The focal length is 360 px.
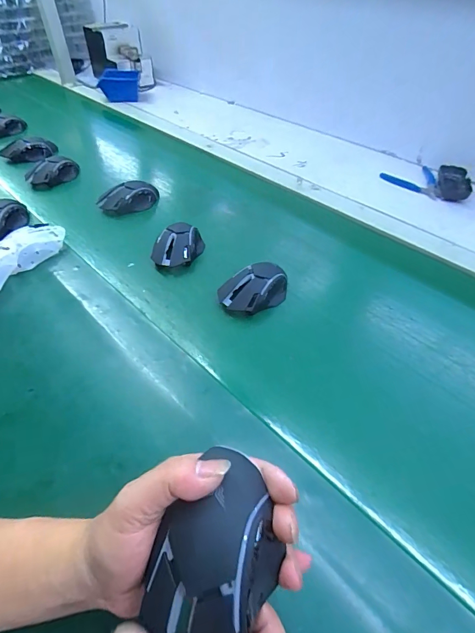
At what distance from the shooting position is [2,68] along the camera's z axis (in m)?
1.200

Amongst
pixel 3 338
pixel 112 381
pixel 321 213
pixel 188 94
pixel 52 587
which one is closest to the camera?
pixel 52 587

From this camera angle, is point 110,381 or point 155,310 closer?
point 110,381

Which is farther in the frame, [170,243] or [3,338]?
[170,243]

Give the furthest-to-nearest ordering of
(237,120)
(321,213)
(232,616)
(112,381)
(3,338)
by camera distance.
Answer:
(237,120) → (321,213) → (3,338) → (112,381) → (232,616)

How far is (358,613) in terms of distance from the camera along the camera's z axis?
280mm

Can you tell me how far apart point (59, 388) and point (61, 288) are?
0.173 m

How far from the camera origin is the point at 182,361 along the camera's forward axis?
43.6cm

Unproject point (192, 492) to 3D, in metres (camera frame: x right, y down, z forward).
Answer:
(-0.025, 0.097, 0.199)

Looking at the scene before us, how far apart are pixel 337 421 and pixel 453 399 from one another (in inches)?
5.30

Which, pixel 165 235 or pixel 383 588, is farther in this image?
pixel 165 235

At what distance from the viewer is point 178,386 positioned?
417 millimetres

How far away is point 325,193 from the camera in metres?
0.726

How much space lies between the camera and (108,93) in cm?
106.1

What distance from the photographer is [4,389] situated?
418mm

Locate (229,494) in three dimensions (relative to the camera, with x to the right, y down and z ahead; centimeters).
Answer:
(-0.5, 10.2, 20.7)

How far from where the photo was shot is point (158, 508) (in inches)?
8.07

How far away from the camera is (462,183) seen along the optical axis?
72.3 cm

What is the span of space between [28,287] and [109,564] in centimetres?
45.0

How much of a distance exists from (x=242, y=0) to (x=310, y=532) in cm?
129.8

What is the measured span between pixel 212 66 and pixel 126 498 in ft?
4.623

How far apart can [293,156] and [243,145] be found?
13.7 cm

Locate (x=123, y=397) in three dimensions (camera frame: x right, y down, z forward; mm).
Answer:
(-130, 93, 412)
